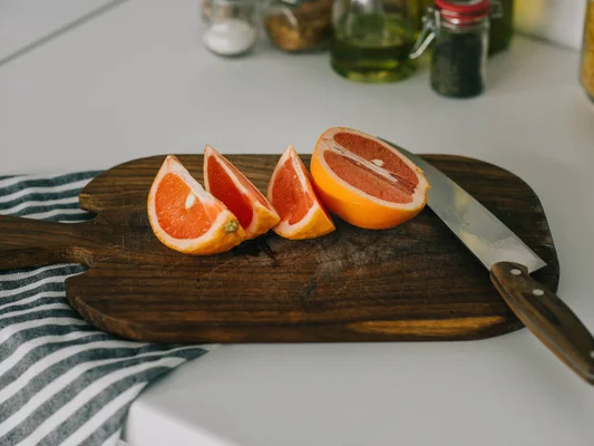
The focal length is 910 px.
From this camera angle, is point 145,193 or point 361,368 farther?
point 145,193

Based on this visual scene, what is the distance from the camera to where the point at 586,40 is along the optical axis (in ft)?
3.88

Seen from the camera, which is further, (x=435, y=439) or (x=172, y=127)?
(x=172, y=127)

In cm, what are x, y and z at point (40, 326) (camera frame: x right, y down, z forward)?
(-25, 10, 89)

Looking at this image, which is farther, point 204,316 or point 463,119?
point 463,119

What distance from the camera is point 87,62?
141cm

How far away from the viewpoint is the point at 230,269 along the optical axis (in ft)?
3.02

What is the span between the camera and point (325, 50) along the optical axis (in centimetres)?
140

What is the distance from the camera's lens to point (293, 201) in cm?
97

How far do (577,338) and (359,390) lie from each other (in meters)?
0.20

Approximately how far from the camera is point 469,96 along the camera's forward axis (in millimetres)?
1268

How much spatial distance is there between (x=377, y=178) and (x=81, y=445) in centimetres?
40

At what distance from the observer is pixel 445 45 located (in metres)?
1.22

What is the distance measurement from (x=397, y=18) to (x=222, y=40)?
0.27 m

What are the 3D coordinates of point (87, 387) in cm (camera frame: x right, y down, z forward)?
(-19, 15, 83)

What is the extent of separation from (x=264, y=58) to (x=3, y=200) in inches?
19.1

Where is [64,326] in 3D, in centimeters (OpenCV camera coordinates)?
(-23, 10, 89)

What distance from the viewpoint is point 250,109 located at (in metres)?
1.28

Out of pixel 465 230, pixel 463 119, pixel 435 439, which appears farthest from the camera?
pixel 463 119

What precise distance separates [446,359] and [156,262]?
1.00 feet

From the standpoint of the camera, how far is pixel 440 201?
0.99 m

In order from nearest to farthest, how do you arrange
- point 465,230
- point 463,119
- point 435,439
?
point 435,439
point 465,230
point 463,119

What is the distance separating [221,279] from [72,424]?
0.65 feet
